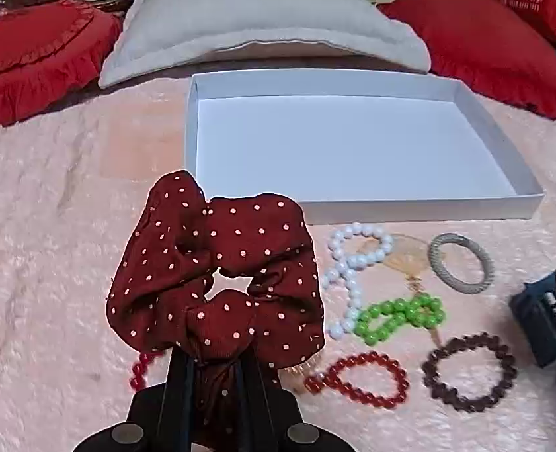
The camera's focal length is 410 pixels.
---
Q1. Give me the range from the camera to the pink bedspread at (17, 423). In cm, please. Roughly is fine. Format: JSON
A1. {"estimate_cm": 20}

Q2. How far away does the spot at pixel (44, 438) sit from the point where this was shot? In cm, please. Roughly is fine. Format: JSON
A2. {"estimate_cm": 20}

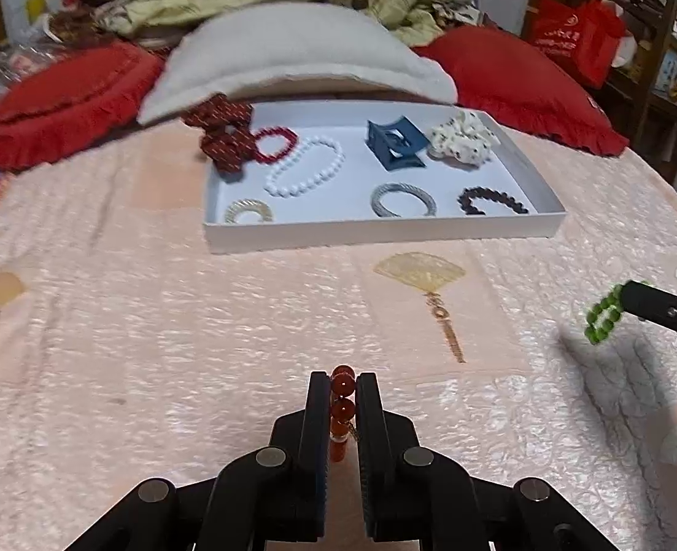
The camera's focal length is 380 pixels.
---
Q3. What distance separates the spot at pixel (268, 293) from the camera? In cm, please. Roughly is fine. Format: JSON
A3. {"estimate_cm": 28}

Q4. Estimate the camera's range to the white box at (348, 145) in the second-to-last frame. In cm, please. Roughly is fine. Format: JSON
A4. {"estimate_cm": 41}

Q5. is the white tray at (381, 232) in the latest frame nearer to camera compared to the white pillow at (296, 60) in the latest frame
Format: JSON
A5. {"estimate": true}

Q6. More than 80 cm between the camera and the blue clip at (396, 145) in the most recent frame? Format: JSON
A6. {"estimate": false}

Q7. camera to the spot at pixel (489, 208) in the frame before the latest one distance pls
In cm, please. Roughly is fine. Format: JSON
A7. {"estimate_cm": 34}

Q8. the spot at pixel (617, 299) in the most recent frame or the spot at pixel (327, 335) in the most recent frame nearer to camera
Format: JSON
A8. {"estimate": "spot at pixel (617, 299) in the most recent frame"}

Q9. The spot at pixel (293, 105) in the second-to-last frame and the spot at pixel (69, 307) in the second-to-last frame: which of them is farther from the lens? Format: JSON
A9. {"estimate": "spot at pixel (293, 105) in the second-to-last frame"}

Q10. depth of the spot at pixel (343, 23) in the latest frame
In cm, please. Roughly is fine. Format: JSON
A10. {"estimate_cm": 45}

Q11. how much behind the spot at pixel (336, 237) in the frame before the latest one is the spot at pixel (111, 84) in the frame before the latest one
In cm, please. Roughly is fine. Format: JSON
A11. {"estimate_cm": 14}

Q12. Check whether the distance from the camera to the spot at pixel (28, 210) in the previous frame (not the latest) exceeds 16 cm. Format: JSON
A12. {"estimate": true}

